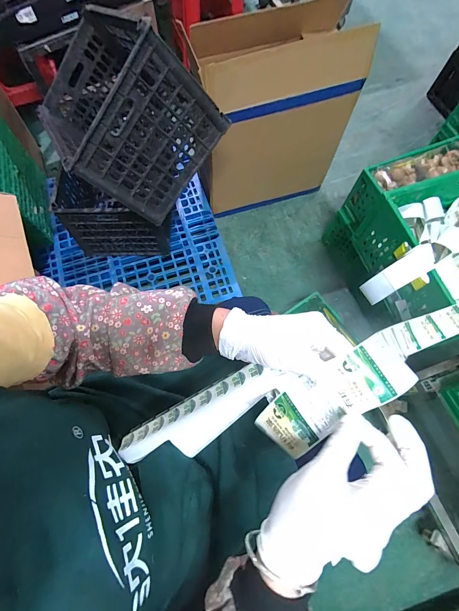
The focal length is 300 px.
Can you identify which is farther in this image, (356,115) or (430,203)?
(356,115)

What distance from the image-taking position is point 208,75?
3.052 ft

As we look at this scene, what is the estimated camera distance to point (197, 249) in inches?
51.27

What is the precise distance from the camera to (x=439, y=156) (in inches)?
44.40

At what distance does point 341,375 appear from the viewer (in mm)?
294

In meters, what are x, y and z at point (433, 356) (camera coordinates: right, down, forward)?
(0.780, 0.203, 1.184)

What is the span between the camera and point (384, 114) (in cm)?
179.4

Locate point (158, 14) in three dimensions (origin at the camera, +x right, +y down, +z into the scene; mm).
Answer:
(-445, -1781, 1898)

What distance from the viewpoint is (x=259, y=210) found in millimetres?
1541

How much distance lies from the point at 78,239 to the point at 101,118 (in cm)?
60.3

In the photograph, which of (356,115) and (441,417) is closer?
(441,417)

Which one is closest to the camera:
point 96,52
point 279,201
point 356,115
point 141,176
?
point 141,176

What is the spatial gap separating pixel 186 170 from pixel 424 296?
28.93 inches

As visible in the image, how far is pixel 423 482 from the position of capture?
22.5 cm

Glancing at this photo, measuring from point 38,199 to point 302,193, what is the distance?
124.1 centimetres

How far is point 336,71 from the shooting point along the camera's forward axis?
1.028 metres

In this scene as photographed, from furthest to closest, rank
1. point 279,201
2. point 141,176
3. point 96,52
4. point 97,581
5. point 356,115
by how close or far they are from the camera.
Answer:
point 356,115
point 279,201
point 96,52
point 141,176
point 97,581

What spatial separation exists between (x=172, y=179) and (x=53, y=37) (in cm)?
82.1

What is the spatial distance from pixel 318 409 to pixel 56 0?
1.568m

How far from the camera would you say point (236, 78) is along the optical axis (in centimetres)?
95.3

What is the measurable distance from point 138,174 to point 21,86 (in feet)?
4.409

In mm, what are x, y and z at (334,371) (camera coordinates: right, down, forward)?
(102, 67, 296)

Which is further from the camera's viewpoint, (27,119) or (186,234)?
(27,119)
